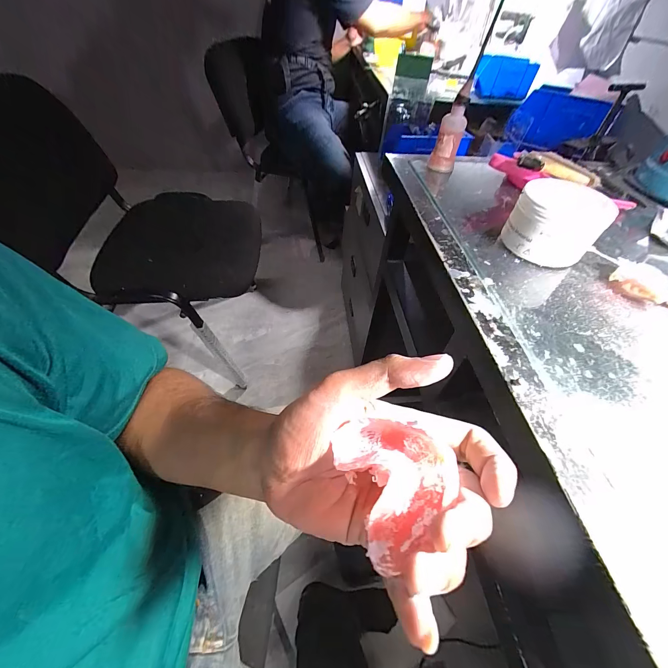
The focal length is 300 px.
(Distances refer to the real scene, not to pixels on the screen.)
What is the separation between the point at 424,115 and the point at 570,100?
0.341 m

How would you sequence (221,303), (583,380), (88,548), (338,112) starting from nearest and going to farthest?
(88,548) → (583,380) → (221,303) → (338,112)

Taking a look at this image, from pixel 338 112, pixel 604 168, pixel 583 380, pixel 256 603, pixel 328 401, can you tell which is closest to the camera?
pixel 328 401

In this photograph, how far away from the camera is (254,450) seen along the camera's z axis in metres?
0.194

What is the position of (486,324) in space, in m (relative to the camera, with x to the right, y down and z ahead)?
(0.143, -0.009, 0.286)

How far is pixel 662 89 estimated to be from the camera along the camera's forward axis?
66.4 cm

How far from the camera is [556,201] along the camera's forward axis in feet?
1.012

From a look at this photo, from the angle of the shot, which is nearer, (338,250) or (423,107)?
(423,107)

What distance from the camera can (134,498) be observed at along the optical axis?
0.262 meters

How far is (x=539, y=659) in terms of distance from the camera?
0.790 feet

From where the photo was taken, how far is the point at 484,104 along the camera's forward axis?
875mm

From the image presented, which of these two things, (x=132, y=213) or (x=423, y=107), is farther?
(x=132, y=213)

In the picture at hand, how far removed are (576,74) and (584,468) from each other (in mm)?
1008

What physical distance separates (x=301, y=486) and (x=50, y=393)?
18.0 centimetres

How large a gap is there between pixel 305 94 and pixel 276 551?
1586 mm

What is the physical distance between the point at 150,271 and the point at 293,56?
1.033m

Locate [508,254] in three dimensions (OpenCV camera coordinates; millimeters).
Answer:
(205, -94, 357)

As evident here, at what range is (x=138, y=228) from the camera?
915 mm

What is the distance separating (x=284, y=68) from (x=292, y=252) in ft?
2.747

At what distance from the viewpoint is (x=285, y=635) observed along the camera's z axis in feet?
2.320

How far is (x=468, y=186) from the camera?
19.84 inches

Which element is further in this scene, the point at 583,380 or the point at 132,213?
the point at 132,213

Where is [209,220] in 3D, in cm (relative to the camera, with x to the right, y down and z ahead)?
(-40.6, -37.2, 99.3)
